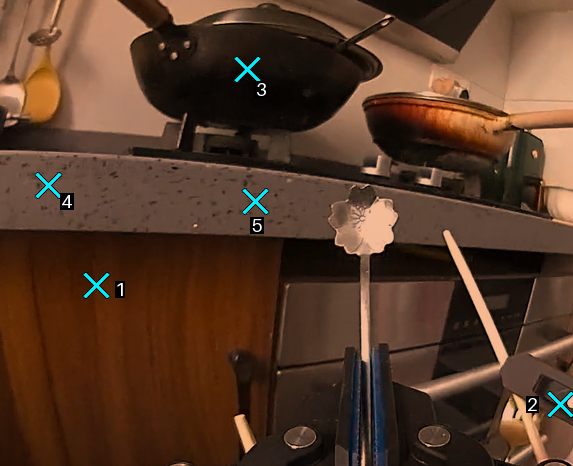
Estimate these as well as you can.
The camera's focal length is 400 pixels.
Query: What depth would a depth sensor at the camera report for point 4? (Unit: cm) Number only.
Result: 19
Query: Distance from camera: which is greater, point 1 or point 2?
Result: point 1
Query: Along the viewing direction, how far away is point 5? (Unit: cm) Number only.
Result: 25
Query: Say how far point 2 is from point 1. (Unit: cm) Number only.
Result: 27
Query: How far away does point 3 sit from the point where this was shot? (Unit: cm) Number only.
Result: 43
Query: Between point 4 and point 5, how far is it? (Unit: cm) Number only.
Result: 13
